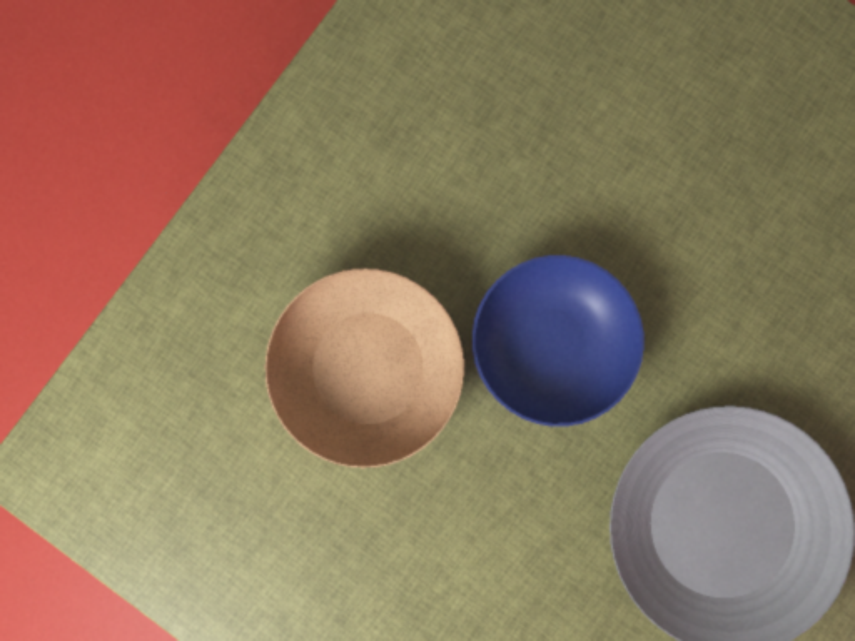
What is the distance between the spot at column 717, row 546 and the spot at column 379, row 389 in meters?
about 0.389 metres

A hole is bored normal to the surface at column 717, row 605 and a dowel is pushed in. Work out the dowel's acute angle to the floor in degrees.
about 63°

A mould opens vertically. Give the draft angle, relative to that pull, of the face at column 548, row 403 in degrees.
about 50°

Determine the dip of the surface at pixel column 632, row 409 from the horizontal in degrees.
about 0°

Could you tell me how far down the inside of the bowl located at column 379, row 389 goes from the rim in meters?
about 0.055 metres

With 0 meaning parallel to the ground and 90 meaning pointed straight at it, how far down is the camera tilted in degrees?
about 86°

